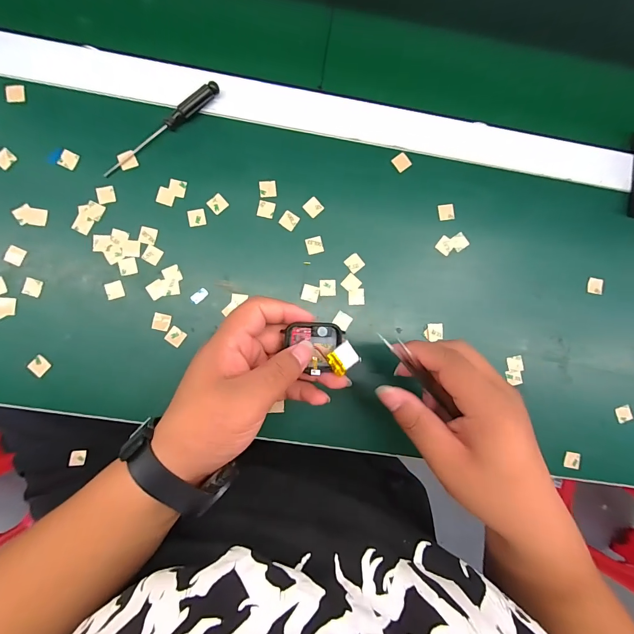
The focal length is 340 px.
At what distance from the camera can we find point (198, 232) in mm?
324

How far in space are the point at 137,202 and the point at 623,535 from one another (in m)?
1.588

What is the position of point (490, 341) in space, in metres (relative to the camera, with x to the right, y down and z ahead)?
(0.171, 0.024, 0.336)

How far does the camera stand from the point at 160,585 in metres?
0.205

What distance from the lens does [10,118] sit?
12.50 inches

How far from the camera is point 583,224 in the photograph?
1.153ft

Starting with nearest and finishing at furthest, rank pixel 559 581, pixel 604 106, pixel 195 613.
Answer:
1. pixel 195 613
2. pixel 559 581
3. pixel 604 106

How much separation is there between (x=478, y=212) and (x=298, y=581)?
13.60 inches

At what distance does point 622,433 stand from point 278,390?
0.362 m

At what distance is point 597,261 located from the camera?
1.155ft

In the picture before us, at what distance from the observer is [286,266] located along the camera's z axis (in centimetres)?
32.7

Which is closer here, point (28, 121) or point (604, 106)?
point (28, 121)

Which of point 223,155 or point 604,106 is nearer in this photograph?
point 223,155

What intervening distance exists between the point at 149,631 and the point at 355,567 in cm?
12.6

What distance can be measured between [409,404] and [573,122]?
179.2 cm

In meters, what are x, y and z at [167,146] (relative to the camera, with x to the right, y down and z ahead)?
(-0.141, -0.162, 0.322)

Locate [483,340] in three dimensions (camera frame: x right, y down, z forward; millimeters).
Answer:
(165, 23, 336)

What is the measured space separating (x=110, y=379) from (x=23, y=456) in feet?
0.624

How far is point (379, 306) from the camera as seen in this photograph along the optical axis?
0.331 meters

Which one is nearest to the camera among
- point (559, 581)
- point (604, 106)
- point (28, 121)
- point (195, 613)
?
point (195, 613)

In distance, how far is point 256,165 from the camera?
0.326m

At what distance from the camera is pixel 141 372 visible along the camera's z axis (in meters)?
0.316

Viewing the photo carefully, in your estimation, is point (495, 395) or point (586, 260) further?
point (586, 260)
